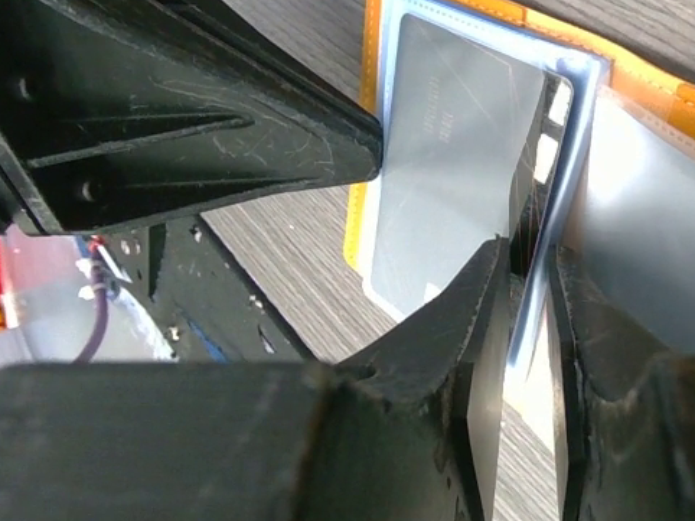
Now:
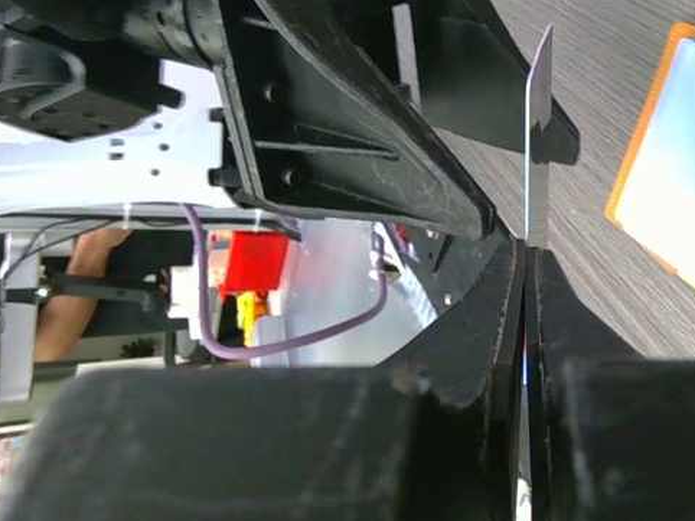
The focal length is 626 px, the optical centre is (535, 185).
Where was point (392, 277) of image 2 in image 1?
[112, 296]
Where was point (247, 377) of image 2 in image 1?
on the gripper
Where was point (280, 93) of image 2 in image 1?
moved
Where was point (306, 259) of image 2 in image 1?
[20, 259]
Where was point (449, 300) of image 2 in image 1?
[177, 335]
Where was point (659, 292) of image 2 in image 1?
hidden
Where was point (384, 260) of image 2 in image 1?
[98, 271]
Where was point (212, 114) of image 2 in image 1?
out of view
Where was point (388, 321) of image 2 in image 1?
[124, 348]
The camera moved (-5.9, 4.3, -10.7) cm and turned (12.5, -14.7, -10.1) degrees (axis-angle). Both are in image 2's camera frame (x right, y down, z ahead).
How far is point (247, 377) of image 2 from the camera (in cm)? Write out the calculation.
Same point in image 1: it moves with the camera, so can't triangulate
Depth: about 3.4 cm
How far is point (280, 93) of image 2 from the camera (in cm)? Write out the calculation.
Same point in image 1: it moved, so can't triangulate
Depth: about 19.7 cm
